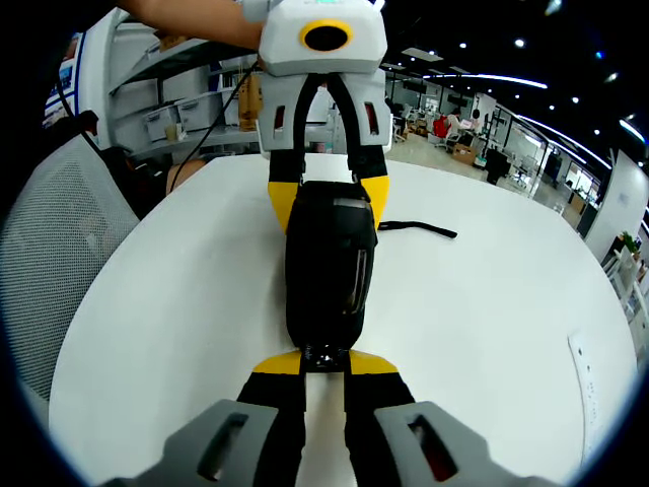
1. Where along the depth axis is the blade hook seen at <325, 351>, counting from the camera?
0.10 m.
2. What's the depth to point <247, 273>?
0.17 m.
3. At what distance from the camera does point <380, 308> appear?
0.15 m.
4. I want to know how far the blade hook seen at <325, 351> is from point <405, 97>.
6.00 m.
